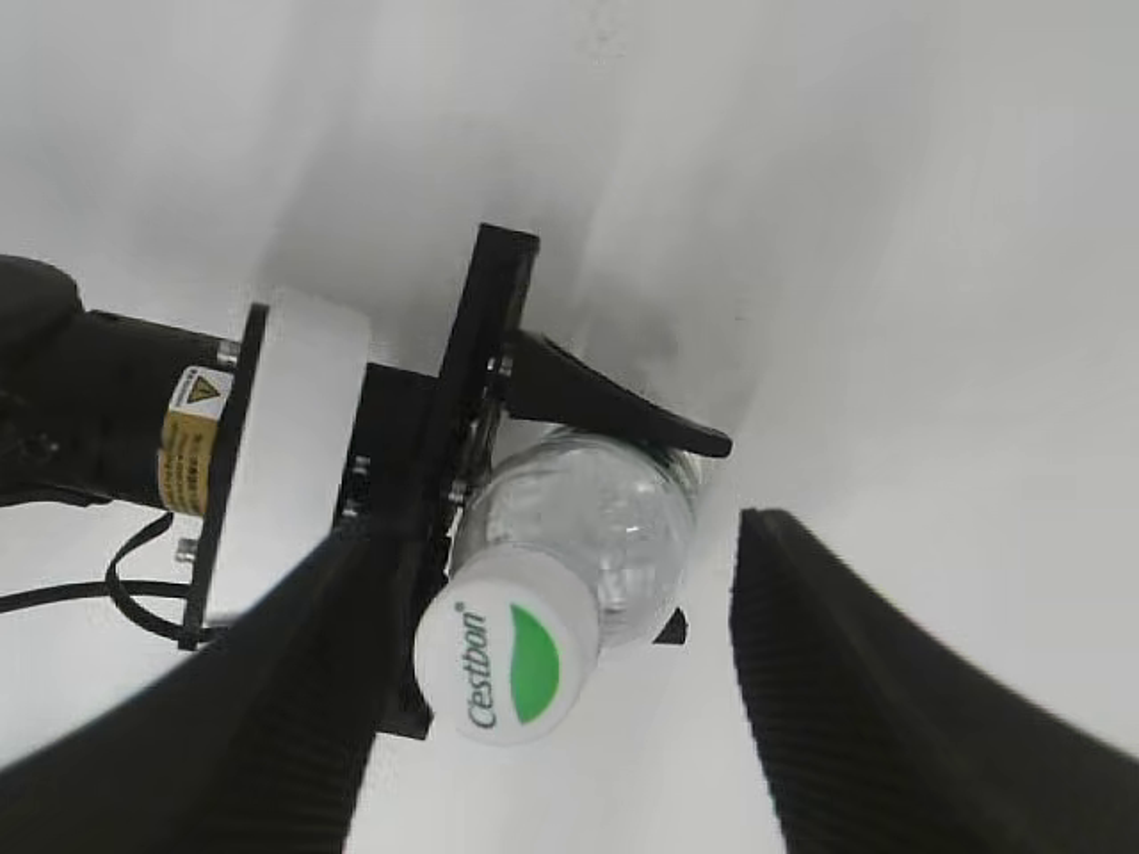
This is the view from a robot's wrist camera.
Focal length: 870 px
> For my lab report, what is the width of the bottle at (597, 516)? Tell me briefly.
About 5.3 centimeters, judging by the image.
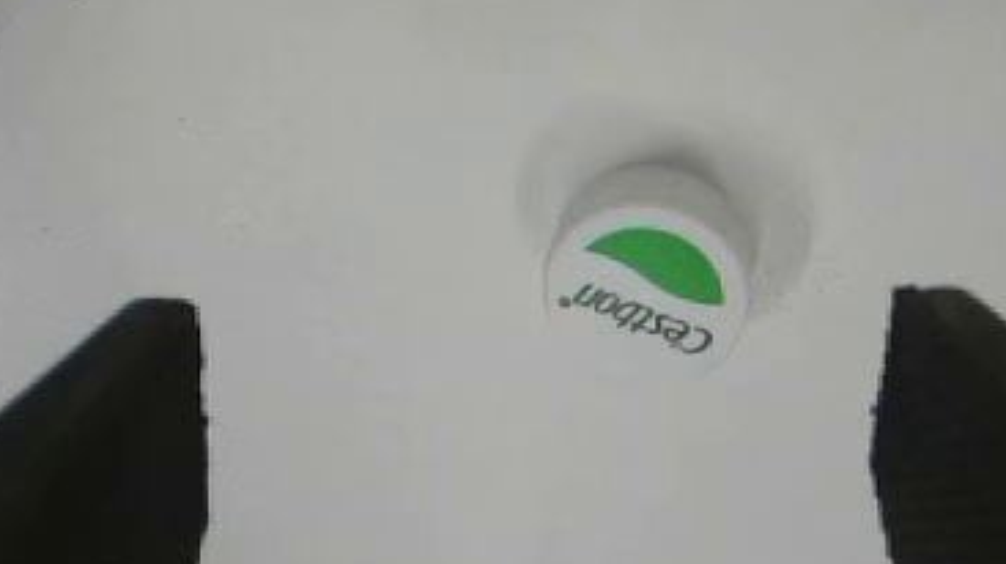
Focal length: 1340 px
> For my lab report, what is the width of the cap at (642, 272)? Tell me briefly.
About 2.9 centimeters, judging by the image.
